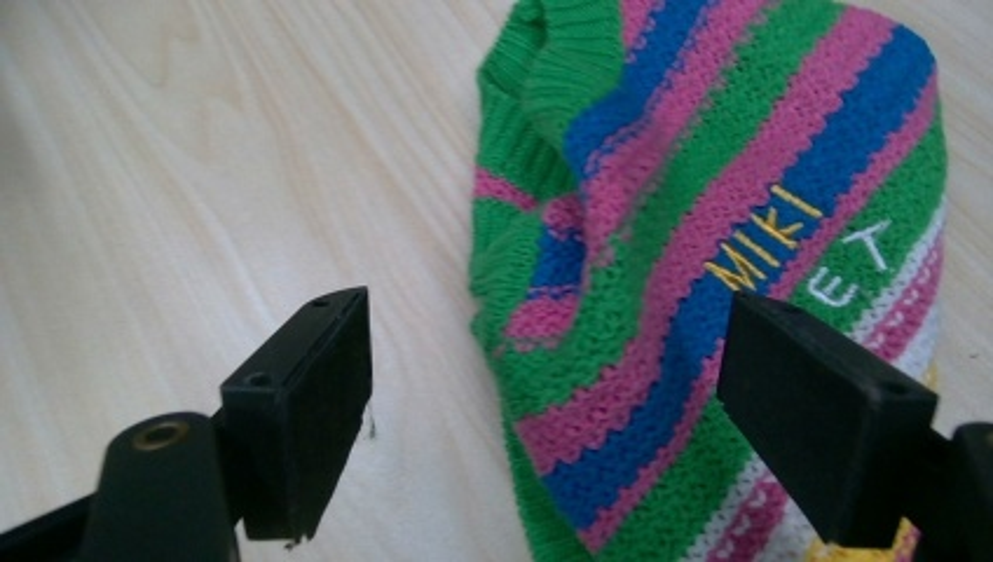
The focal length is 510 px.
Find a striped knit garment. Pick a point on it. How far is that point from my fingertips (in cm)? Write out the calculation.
Where the fingertips would meet: pixel (536, 310), depth ≈ 11.2 cm
Striped knit garment: pixel (713, 158), depth ≈ 13.9 cm
Ahead = object depth − fingertip depth = 13.9 − 11.2 = 2.7 cm
Right of the fingertips ≈ 5.1 cm
Down from the fingertips ≈ -4.0 cm
Straight-line distance = √(ahead² + right² + down²) = √(2.7² + 5.1² + (-4.0)²) = 7.0 cm
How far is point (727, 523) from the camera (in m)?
0.11
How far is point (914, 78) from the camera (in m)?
0.13
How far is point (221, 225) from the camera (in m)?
0.18
